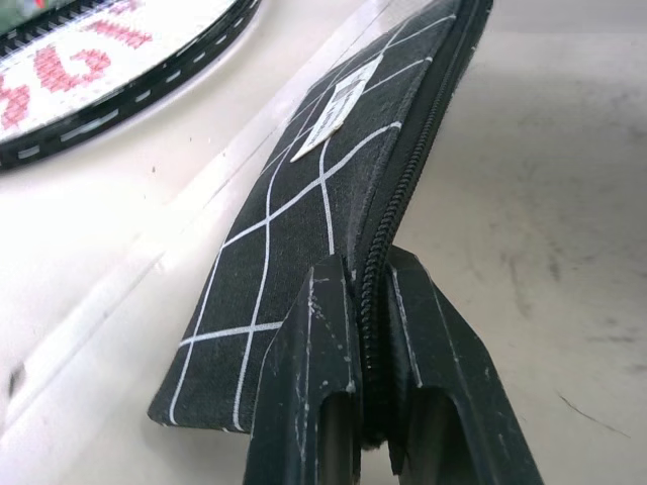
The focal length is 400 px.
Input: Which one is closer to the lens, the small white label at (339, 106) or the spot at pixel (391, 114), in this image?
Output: the spot at pixel (391, 114)
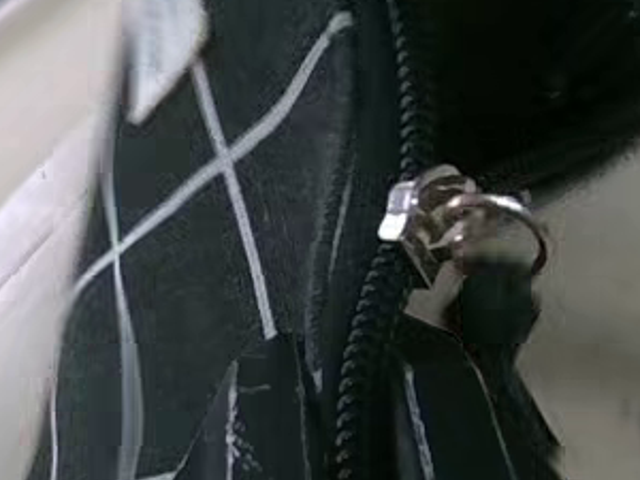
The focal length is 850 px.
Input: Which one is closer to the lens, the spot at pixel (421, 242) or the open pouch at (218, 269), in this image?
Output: the spot at pixel (421, 242)
